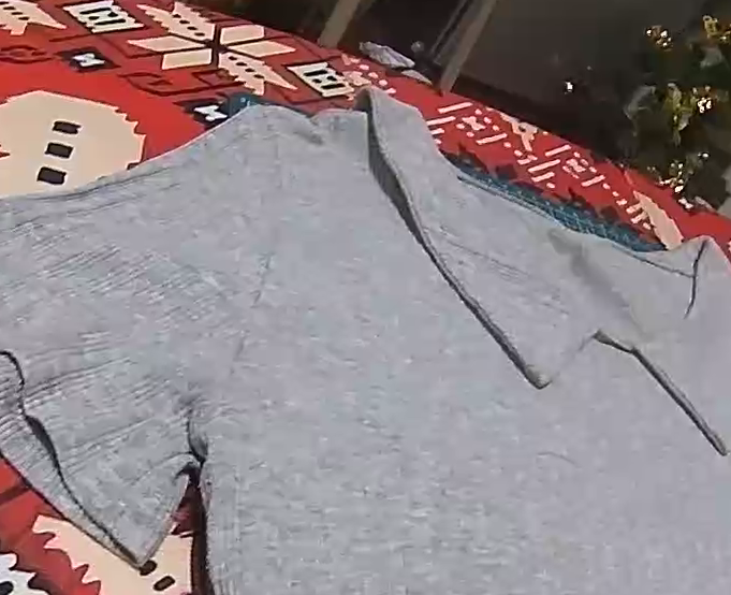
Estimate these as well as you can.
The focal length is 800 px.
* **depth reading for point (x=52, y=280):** 258 mm
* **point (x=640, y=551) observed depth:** 290 mm
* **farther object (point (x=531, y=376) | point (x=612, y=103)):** Point (x=612, y=103)
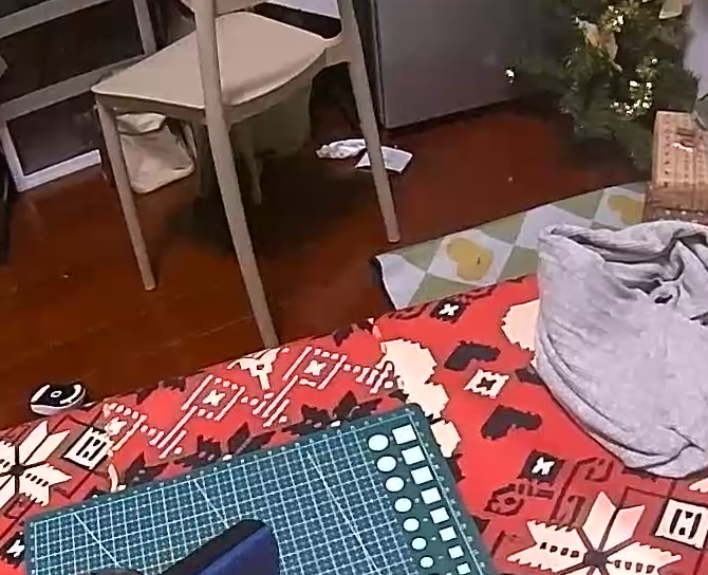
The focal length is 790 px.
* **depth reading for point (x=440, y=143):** 1811 mm
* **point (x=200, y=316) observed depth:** 1471 mm
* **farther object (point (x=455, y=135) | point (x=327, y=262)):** Point (x=455, y=135)
